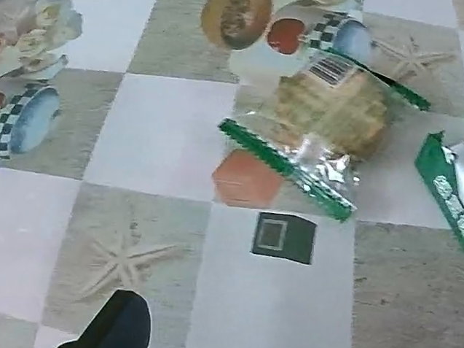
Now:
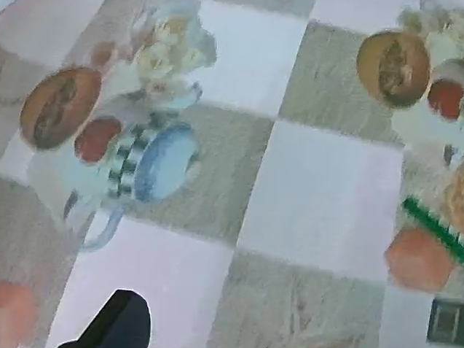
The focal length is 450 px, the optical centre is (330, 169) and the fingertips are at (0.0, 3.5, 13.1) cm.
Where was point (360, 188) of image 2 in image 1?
[193, 121]
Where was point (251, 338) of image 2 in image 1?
[90, 256]
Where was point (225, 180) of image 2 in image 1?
[79, 128]
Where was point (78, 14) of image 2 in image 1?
out of view
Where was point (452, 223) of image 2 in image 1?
[272, 140]
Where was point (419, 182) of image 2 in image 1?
[251, 110]
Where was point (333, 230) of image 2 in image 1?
[166, 159]
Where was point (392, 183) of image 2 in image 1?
[224, 114]
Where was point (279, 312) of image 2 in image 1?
[114, 232]
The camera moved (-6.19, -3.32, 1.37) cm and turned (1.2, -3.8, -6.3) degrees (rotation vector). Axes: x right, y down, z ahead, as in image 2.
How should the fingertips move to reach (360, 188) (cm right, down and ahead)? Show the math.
Match in image 1: (193, 121)
Lens distortion: small
Corrected for the turn = (193, 121) rotated by (-1.2, 3.8, 6.3) degrees = (231, 118)
Parallax in x = 231 - 360 = -129 px
Pixels from centre = 231 - 330 = -99 px
Depth = (focal length × move right - pixels from centre × move ahead) / parallax = (450 × (-6.19) - (-99) × 1.37) / (-129) = (-2785.5 - (-135.63)) / (-129) = -2649.87 / (-129) = 20.5 cm
Right of the camera = (x - centre x) × depth / focal length = (360 - 330) × 20.5 / 450 = 1.4 cm
Down from the camera = (y - centre y) × depth / focal length = (188 - 169) × 20.5 / 450 = 0.9 cm
Offset = (right, down, depth) - fingertips = (1.4, 0.9, 20.5) - (0.0, 3.5, 13.1) = (1.4, -2.6, 7.4) cm
Would the fingertips close on that exact spot? no
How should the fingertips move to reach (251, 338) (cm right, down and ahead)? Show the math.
Match in image 1: (90, 256)
Lens distortion: too large to triangulate
Depth ≈ 15.5 cm
Right of the camera ≈ -2.9 cm
Down from the camera ≈ 6.2 cm
Offset = (right, down, depth) - fingertips = (-2.9, 6.2, 15.5) - (0.0, 3.5, 13.1) = (-2.9, 2.7, 2.4) cm
Would the fingertips close on that exact spot? no
